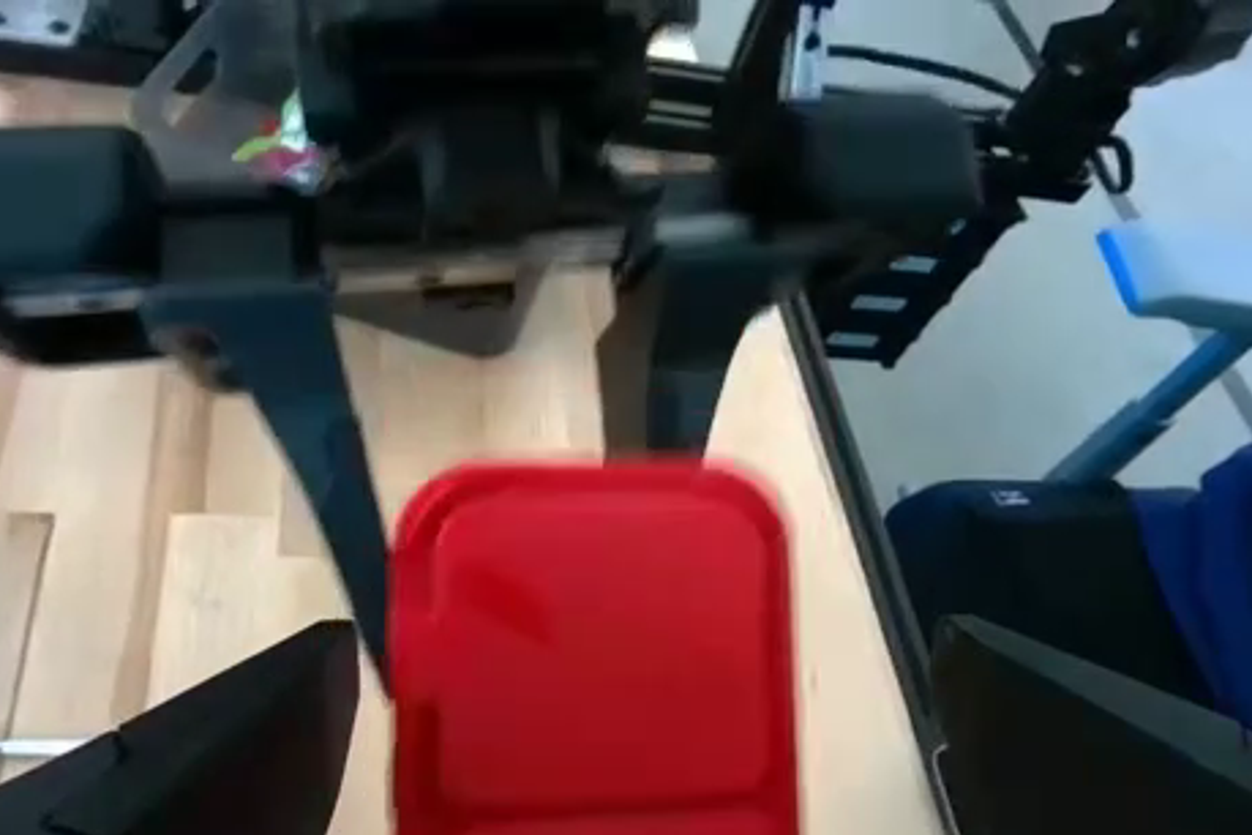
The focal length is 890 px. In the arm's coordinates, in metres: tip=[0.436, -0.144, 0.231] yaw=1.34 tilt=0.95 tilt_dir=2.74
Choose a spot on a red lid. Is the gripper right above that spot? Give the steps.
Red lid: at (595, 656)
Where the gripper would land: (648, 653)
Offset right in the image ≈ -0.010 m
Offset up in the image ≈ -0.006 m
Image right, in the arm's axes = (cos(yaw), sin(yaw)) = (cos(1.34), sin(1.34)) = (0.229, 0.973)
Image up, in the arm's axes = (-sin(yaw), cos(yaw)) = (-0.973, 0.229)
Move = offset right × image right + offset up × image up = -0.010 × (0.229, 0.973) + (-0.006) × (-0.973, 0.229) = (0.004, -0.011) m
Target = tip + move = (0.436, -0.144) + (0.004, -0.011) = (0.440, -0.155) m
Length of the move = √(0.004² + (-0.011)²) = 0.012 m
Lined up (within 0.02 m)? 0.012 < 0.02, so yes
